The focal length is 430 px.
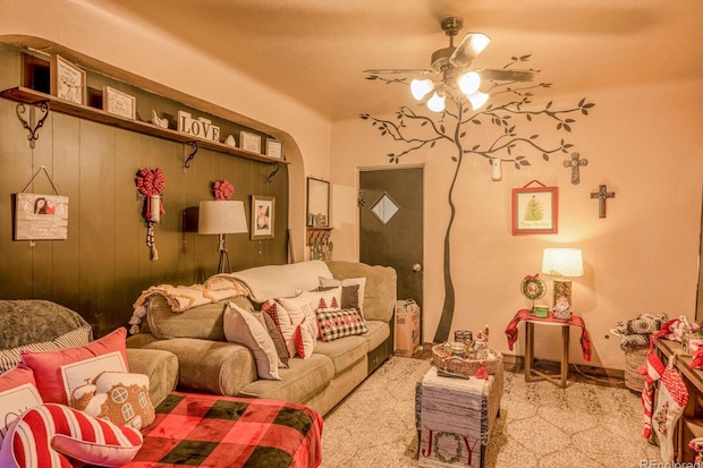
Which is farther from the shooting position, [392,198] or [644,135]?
[392,198]

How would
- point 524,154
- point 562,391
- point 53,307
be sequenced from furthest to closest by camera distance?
1. point 524,154
2. point 562,391
3. point 53,307

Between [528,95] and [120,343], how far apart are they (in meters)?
3.86

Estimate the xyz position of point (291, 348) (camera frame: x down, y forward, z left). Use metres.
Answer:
(0.77, 2.88, 0.40)

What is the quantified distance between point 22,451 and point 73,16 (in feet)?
6.89

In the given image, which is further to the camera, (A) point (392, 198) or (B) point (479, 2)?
(A) point (392, 198)

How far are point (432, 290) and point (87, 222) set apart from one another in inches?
130

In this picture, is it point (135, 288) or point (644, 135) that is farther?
point (644, 135)

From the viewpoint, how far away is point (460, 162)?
4490 mm

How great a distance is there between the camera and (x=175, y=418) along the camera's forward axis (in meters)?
1.94

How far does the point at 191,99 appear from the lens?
10.3 ft

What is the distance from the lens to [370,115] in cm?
477

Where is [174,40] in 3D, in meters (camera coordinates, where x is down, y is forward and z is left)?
(-1.28, 2.82, 1.17)

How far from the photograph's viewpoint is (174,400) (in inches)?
83.7

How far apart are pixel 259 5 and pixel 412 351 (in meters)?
3.39

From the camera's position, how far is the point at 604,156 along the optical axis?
13.0 ft

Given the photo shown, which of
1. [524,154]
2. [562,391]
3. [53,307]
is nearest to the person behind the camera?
[53,307]

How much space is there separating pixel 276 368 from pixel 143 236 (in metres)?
1.31

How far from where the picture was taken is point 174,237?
124 inches

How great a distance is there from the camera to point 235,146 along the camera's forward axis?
358 centimetres

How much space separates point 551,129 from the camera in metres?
4.14

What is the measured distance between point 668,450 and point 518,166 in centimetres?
267

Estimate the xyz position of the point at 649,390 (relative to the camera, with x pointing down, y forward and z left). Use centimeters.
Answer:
(99, 270, -188)
